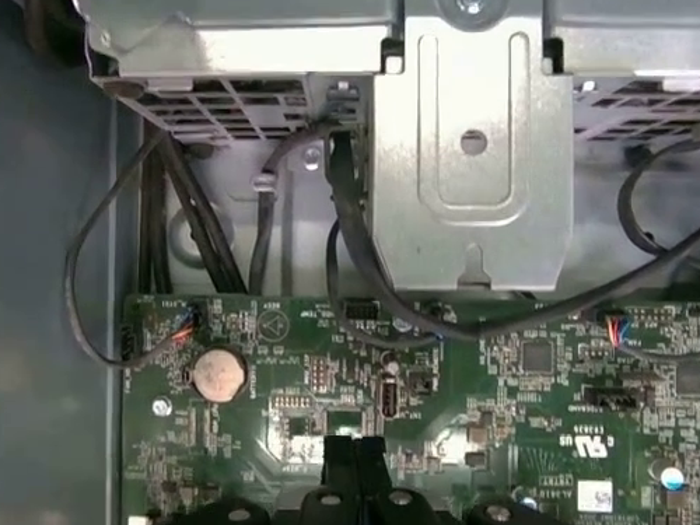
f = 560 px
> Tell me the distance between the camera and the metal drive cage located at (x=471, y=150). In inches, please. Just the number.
5.4
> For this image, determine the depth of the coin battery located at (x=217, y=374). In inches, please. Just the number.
8.3
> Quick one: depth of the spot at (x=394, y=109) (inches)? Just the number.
5.3
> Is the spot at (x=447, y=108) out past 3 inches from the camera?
Yes.
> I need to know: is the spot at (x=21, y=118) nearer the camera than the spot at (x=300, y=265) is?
Yes.
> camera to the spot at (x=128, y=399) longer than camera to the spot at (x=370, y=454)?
Yes.
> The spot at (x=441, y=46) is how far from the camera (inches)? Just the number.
5.3
